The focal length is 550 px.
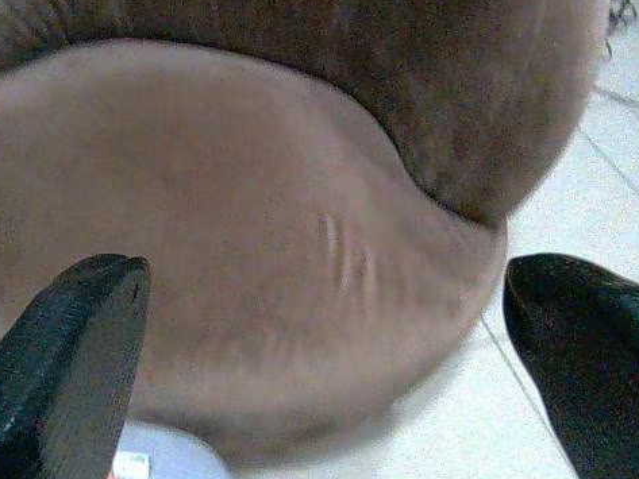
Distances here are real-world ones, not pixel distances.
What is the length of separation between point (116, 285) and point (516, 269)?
0.069 m

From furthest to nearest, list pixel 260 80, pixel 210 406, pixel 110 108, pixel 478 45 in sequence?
pixel 260 80 → pixel 110 108 → pixel 478 45 → pixel 210 406

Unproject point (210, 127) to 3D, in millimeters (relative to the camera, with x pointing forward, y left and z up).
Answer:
(639, 131, 132)

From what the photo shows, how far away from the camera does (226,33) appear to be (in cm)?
75.8

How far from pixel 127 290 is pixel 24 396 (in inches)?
1.22

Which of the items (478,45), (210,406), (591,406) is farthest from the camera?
(478,45)

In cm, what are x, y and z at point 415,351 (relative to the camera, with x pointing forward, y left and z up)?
(54.9, -9.2, -11.0)

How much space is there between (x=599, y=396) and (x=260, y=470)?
771 mm

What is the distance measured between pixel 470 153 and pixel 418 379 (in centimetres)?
24.0

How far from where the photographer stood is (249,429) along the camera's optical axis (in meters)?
0.487

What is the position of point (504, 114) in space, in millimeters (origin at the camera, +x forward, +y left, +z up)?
(543, -178, 122)

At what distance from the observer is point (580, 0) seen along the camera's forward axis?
1.713ft

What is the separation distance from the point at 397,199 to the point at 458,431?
426 mm

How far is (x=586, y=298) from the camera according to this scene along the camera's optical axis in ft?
0.266

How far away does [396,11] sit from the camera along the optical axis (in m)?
0.644

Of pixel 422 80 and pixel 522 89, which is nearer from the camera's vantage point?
pixel 522 89

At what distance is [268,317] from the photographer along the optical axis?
506 millimetres

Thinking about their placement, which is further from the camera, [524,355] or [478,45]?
[478,45]

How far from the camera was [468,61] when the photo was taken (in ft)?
1.843

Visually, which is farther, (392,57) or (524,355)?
(392,57)

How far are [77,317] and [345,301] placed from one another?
470 mm

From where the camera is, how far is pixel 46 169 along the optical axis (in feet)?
1.813

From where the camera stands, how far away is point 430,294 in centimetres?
57.4
